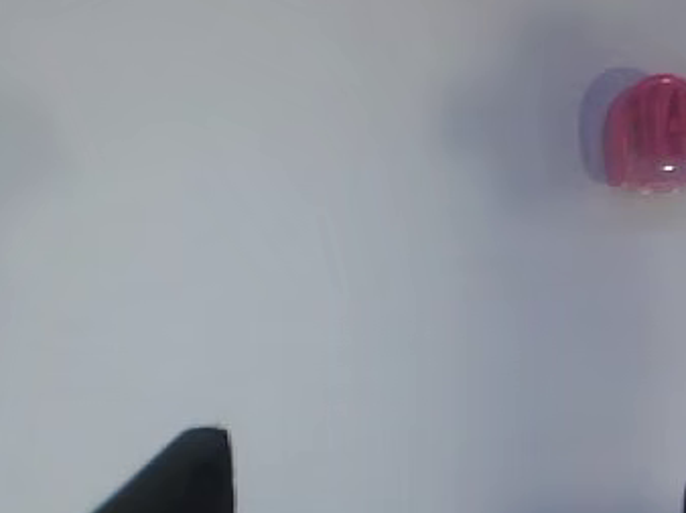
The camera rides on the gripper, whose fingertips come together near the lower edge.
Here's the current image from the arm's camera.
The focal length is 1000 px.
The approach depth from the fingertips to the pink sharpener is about 23.5 centimetres.
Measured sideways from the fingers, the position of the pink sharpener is 7.2 centimetres right.
